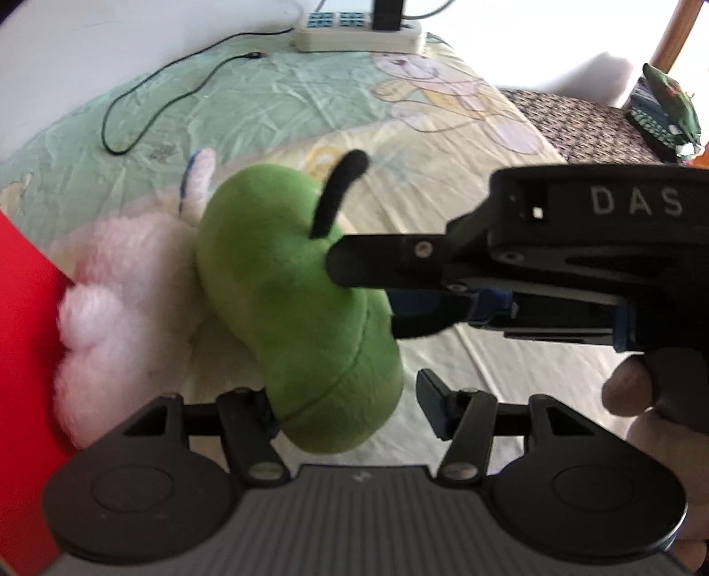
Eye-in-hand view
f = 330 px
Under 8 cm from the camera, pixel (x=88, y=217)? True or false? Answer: False
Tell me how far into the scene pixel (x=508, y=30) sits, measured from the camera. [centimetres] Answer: Maybe 46.3 cm.
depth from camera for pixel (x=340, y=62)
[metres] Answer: About 0.319 m from the camera.
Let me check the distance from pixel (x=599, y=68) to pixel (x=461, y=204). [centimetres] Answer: Approximately 88.2 cm.
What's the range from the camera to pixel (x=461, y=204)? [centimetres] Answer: 23.2 cm.
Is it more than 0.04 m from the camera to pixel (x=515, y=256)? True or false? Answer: True
